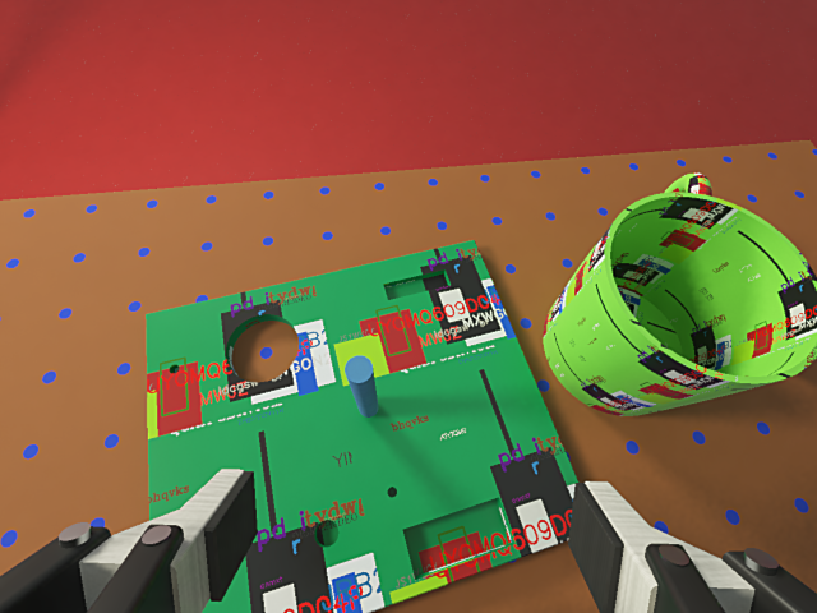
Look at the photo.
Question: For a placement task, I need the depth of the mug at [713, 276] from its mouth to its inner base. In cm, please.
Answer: 7.4 cm.

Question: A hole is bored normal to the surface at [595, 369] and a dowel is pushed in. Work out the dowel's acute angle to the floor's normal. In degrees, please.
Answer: 87 deg.

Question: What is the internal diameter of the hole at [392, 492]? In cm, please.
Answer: 0.4 cm.

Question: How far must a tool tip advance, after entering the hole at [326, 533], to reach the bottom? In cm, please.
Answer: 0.5 cm.

